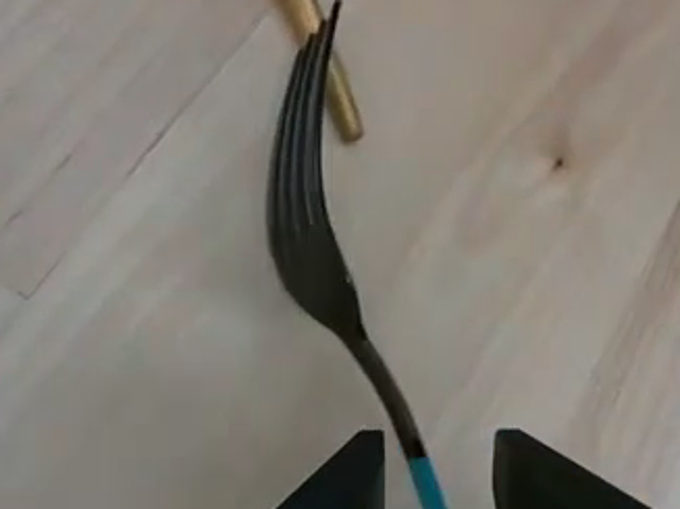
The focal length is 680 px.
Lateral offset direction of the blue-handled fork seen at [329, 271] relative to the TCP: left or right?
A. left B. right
A

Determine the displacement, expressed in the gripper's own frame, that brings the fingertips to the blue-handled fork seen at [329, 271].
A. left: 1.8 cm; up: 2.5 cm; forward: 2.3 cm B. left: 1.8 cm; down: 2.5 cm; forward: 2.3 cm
A

